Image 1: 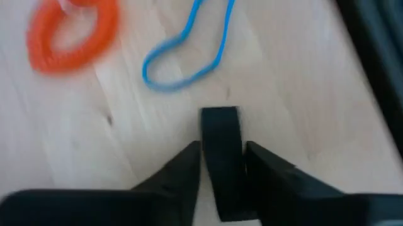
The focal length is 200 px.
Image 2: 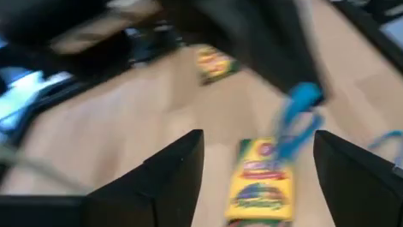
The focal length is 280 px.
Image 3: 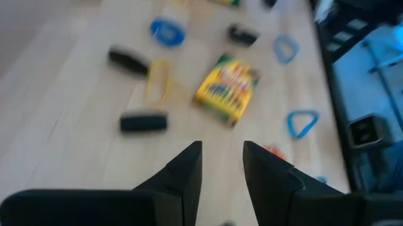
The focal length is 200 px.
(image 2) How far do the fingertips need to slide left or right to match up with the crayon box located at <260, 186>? To line the gripper up with the crayon box located at <260, 186>, it needs to move 2.0 centimetres right.
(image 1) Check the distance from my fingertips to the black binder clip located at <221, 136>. The distance from the fingertips to the black binder clip located at <221, 136> is 1.3 centimetres.
